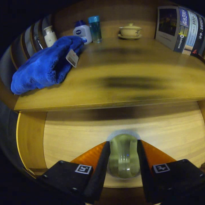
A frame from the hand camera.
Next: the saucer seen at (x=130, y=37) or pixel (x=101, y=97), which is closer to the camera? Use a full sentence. Between the saucer seen at (x=130, y=37) and pixel (x=101, y=97), the lens is nearest to pixel (x=101, y=97).
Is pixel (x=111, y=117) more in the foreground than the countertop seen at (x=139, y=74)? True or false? False.
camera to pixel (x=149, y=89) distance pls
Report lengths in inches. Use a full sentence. From the lens, pixel (x=149, y=89) is about 3.9 in away.
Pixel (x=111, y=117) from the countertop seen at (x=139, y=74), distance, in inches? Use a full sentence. A string stretched from pixel (x=111, y=117) to the countertop seen at (x=139, y=74) would measure 5.1 in.
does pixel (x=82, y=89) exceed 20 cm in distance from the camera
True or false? False.
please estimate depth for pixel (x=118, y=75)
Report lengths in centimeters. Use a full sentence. The estimated depth of pixel (x=118, y=75) from the camera is 12.2 cm.
